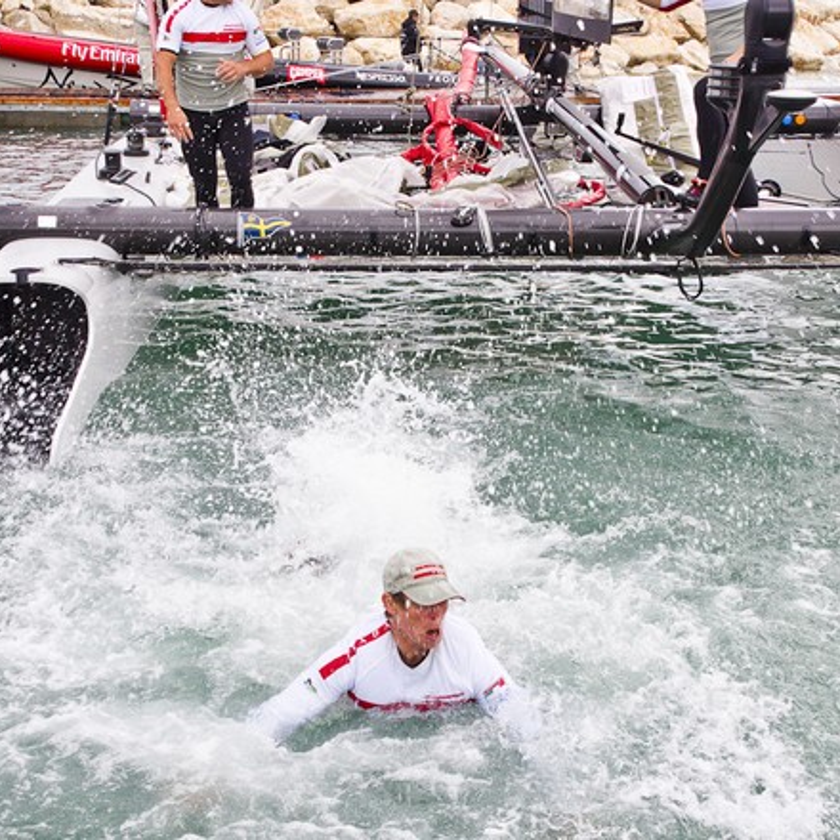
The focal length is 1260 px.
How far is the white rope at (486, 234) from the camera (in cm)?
635.9
